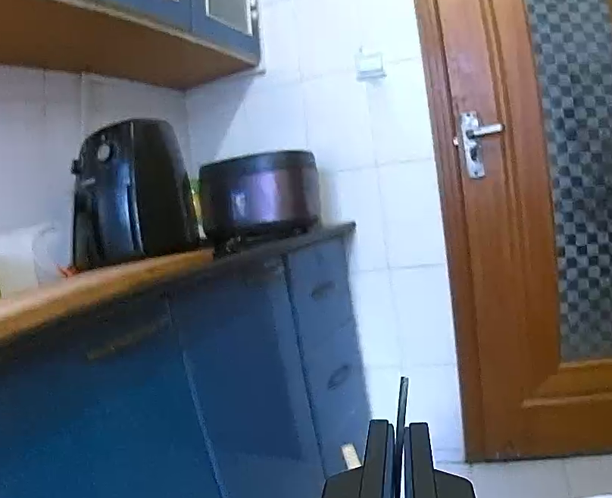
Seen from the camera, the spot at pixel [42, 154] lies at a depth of 0.984 metres.
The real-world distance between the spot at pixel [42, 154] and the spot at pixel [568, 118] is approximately 1.318 metres.
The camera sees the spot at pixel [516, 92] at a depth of 1.106 metres.
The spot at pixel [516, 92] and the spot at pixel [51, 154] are 1.179 metres apart.
